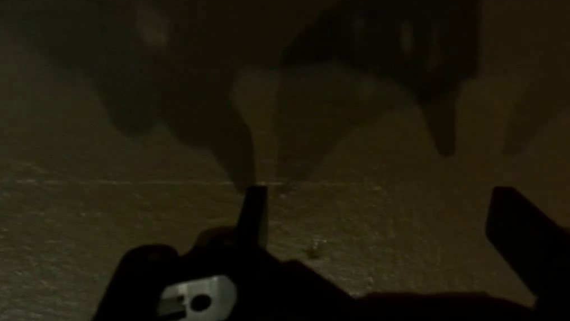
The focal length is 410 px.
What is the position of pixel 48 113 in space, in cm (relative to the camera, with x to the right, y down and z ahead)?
(-8.6, -1.7, 15.3)

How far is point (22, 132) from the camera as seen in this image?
0.153 metres

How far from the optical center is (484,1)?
164mm

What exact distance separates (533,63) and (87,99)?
0.592ft

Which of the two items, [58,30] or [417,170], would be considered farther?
[417,170]

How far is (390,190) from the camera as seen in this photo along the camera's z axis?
0.577ft

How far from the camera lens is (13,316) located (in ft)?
0.535

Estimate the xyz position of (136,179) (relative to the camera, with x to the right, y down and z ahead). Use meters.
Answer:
(-0.057, 0.007, 0.161)

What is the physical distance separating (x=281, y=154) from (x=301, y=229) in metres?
0.033

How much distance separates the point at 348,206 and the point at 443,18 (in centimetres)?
8.5

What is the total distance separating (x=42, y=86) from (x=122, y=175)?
0.137 feet

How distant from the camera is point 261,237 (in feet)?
0.450

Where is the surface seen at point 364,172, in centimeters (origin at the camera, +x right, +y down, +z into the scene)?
(3.4, 0.5, 17.3)

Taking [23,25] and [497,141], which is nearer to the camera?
[23,25]

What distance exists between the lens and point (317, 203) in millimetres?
172

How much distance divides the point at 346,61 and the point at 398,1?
0.031 metres

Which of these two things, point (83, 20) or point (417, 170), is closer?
point (83, 20)

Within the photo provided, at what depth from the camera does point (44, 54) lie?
150mm

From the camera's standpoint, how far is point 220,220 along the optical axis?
0.168 metres

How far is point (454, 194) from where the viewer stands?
0.590 feet

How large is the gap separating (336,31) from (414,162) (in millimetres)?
64
